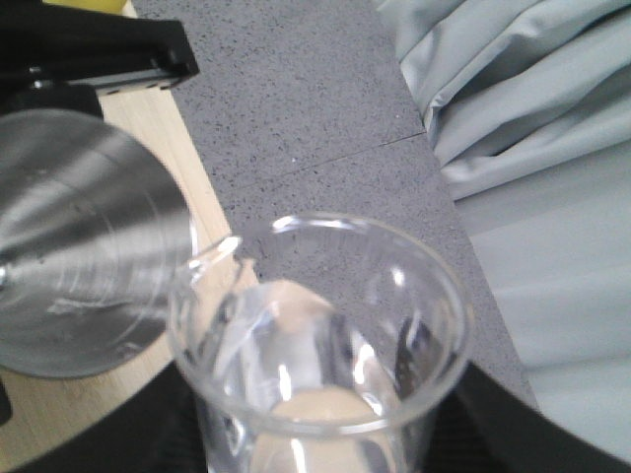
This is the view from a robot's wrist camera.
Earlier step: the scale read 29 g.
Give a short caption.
A clear glass and a round metal object seen over a speckled grey surface.
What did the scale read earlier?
The scale read 29 g.
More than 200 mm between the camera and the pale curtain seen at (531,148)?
yes
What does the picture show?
A clear glass vessel is at the front near dark gripper parts, with a round metal object on the left, a speckled grey surface with a light wooden strip, and pale grey-blue fabric on the right.
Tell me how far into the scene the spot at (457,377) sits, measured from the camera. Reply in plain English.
87 mm or so.
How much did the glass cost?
I can't tell the price of the glass from a photo.
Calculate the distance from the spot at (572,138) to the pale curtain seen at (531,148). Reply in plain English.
Roughly 37 mm.
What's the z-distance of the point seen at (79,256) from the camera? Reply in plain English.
Depth: 109 mm.
